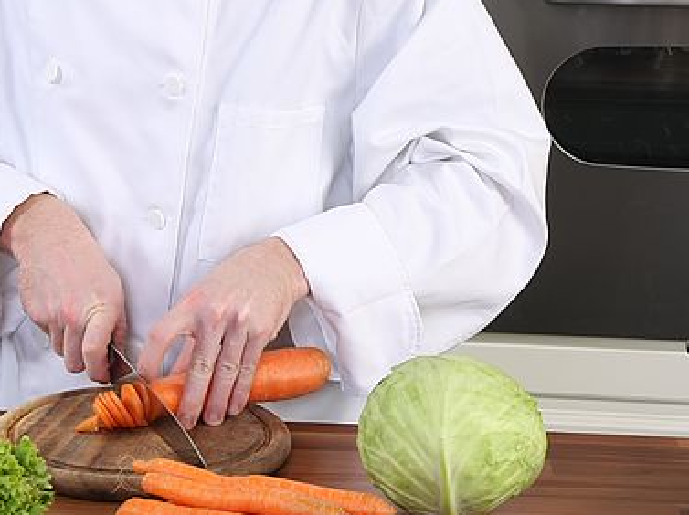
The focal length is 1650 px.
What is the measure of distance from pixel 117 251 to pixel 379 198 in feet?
1.00

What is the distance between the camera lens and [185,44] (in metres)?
1.69

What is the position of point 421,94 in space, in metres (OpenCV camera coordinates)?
(0.08, -0.16, 1.66)

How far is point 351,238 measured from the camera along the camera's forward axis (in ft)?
5.03

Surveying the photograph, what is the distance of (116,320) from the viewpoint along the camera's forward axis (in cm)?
148

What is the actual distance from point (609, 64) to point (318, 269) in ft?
2.81

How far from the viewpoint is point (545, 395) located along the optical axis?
2304mm

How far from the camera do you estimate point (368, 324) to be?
1544mm

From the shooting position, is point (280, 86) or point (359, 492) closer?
point (359, 492)

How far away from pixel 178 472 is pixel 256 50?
0.61 metres

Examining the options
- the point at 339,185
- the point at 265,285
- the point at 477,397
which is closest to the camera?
the point at 477,397

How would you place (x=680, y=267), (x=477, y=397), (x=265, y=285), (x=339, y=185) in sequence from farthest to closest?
(x=680, y=267) > (x=339, y=185) > (x=265, y=285) > (x=477, y=397)

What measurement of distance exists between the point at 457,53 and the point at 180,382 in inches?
19.2

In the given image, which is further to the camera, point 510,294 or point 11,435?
point 510,294

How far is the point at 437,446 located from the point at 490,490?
55 millimetres

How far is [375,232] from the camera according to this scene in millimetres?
1544

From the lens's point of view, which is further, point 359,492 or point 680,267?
point 680,267

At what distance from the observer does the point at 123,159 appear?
5.59 ft

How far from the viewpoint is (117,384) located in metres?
1.41

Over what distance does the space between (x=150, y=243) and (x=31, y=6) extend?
0.92ft

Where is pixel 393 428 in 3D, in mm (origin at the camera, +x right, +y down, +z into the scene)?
(36, 124, 1220)

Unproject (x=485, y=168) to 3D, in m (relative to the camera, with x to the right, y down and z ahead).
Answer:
(0.14, -0.09, 1.62)

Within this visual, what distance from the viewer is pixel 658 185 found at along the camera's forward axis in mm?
2258
